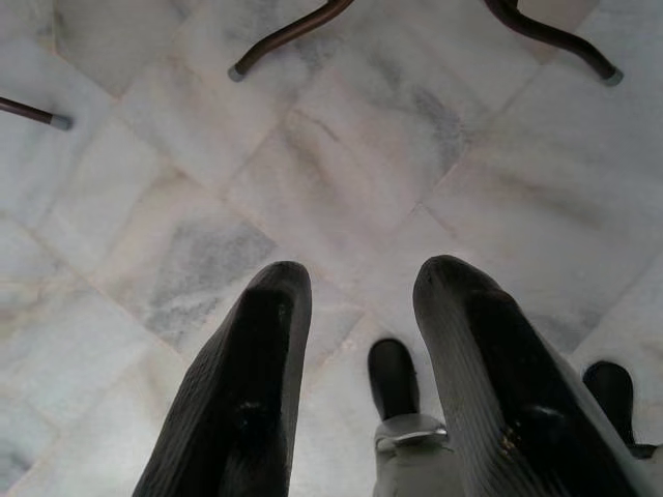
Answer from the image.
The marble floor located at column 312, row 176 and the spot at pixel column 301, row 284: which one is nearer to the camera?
The spot at pixel column 301, row 284, by the look of it.
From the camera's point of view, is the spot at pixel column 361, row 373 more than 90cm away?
Nope
